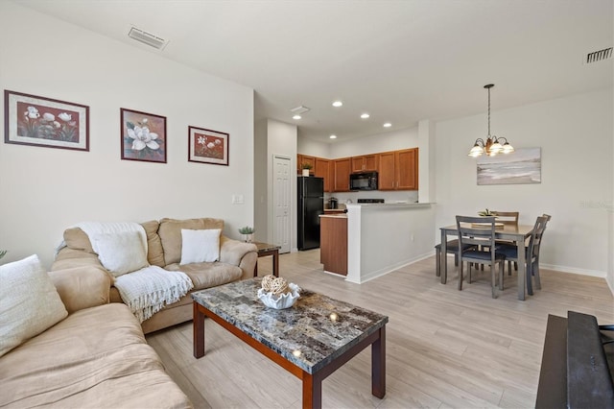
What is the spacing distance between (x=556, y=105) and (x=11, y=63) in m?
6.72

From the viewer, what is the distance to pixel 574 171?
409 cm

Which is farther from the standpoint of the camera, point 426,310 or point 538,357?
point 426,310

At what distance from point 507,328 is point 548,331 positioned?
1.43 metres

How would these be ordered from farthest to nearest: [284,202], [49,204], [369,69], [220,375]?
[284,202] > [369,69] > [49,204] > [220,375]

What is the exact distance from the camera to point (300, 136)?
21.7 ft

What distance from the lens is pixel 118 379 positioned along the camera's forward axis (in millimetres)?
1061

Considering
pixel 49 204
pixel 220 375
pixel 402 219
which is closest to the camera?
pixel 220 375

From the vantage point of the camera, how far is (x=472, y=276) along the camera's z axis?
3.96 meters

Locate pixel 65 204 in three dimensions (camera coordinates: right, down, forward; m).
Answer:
(-2.25, 0.00, 2.49)

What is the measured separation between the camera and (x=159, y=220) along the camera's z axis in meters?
3.06

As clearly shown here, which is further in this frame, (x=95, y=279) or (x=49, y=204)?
(x=49, y=204)

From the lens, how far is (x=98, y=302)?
175 cm

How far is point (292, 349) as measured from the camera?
1.20 metres

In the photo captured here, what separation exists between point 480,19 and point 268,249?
3.06 meters

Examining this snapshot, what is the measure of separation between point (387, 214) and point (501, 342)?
7.49 ft

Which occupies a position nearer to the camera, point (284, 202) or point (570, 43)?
point (570, 43)

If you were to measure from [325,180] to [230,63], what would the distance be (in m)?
4.33

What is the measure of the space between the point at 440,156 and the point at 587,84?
2188mm

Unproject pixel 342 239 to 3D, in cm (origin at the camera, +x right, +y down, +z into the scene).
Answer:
(54, 52, 399)

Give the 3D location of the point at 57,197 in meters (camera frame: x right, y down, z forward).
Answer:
(-2.29, -0.07, 2.45)

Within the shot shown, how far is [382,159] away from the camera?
621cm

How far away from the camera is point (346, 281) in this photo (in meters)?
3.74
